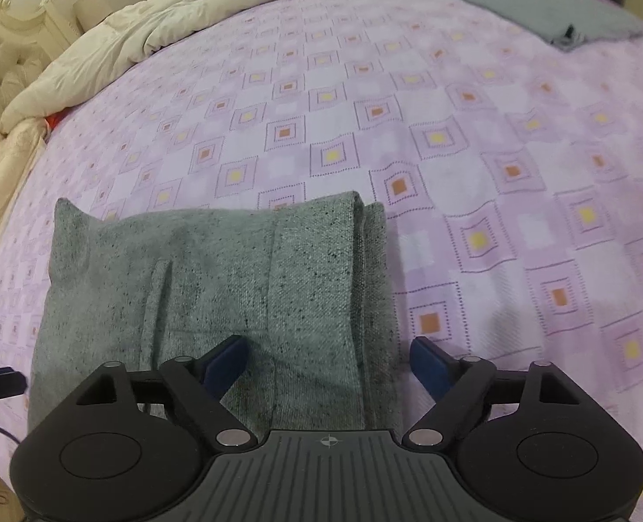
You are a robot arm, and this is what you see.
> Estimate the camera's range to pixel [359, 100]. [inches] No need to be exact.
11
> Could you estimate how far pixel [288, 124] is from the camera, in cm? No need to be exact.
30
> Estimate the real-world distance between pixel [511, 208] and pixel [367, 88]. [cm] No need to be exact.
19
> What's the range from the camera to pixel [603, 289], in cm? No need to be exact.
14
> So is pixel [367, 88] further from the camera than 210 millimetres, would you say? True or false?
True
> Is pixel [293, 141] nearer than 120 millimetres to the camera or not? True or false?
False
